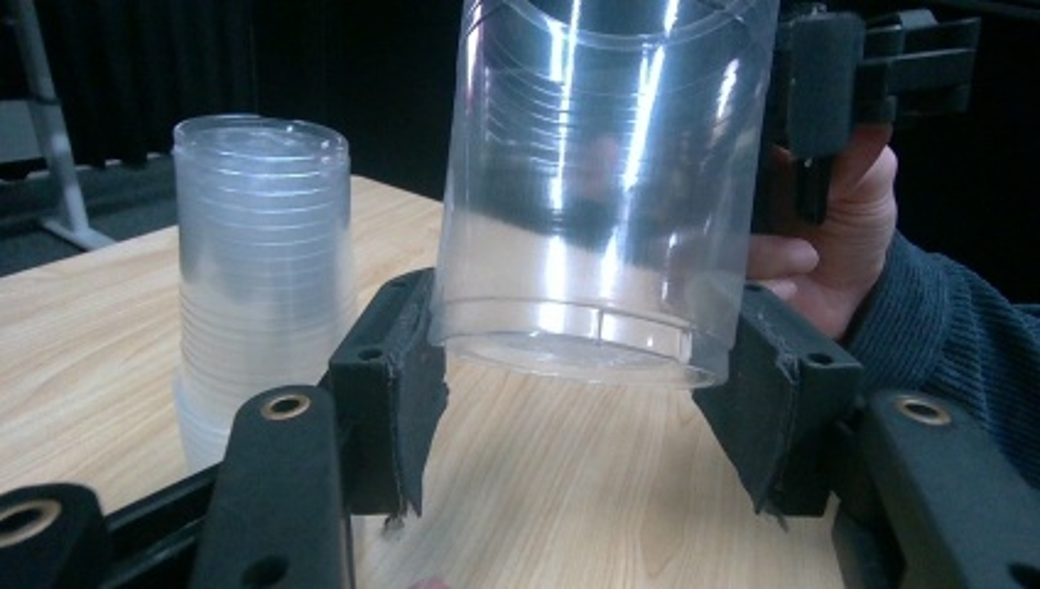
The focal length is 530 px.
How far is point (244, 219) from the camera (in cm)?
15.6
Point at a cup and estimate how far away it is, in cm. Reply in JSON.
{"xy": [611, 89], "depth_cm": 7.4}
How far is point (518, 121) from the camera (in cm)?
7.7
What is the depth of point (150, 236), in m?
0.46
